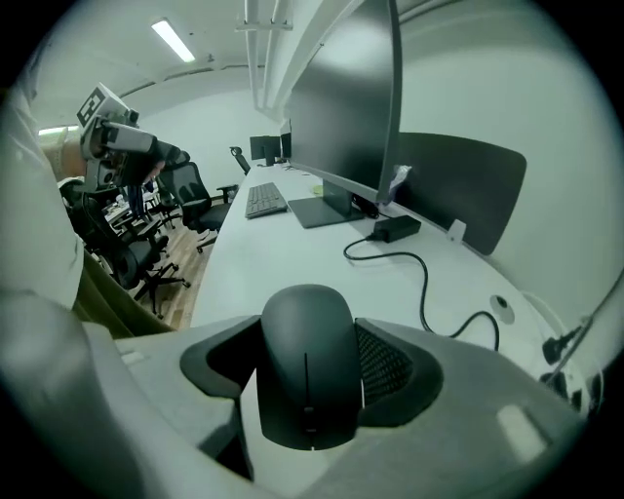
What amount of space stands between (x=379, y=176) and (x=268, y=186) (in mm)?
634

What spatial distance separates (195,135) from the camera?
2375mm

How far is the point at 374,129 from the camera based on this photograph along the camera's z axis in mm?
145

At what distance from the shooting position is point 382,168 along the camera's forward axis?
153mm

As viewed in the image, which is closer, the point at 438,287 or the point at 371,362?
the point at 371,362

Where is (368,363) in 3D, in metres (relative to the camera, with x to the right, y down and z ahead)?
(0.034, 0.066, 0.067)

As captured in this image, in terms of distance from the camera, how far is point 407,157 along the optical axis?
0.37m

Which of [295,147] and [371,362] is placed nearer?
[371,362]

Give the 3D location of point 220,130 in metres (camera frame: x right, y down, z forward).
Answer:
(-1.976, -2.641, 2.527)

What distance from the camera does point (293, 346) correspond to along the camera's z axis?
68 mm

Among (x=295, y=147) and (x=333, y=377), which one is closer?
(x=333, y=377)

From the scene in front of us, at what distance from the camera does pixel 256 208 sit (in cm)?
45.4

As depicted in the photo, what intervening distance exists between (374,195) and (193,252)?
207.1cm

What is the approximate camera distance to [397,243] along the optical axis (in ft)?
1.00

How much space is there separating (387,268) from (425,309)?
3.67 inches

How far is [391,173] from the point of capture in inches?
6.13

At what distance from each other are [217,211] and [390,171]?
1.65 meters

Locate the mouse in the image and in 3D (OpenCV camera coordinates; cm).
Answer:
[309,365], at (0.1, 6.1, 6.3)
